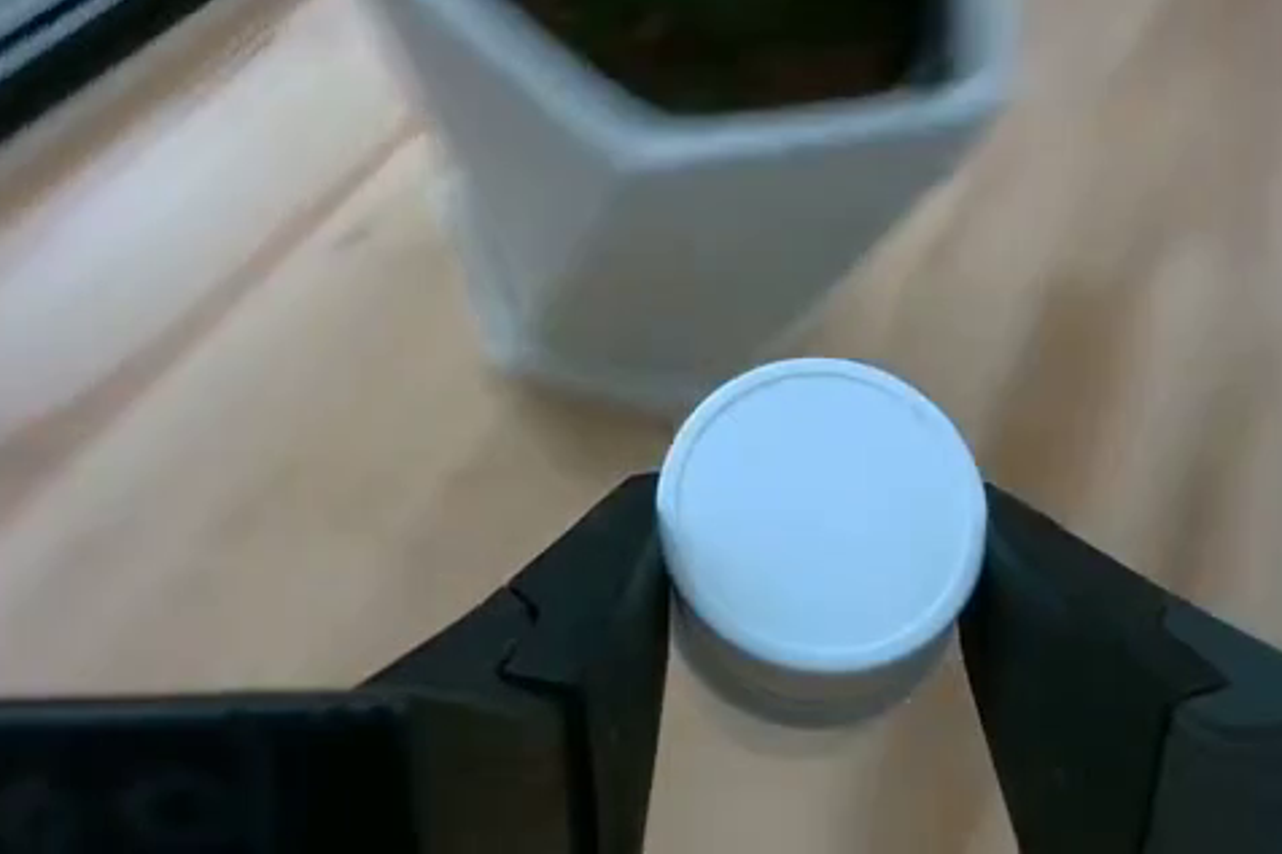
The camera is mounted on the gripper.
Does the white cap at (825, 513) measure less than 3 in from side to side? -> Yes.
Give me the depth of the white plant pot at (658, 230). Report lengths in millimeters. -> 168 mm.
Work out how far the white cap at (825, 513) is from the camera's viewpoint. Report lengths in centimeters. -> 9.0 cm.
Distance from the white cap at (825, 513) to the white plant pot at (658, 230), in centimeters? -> 9.2 cm.
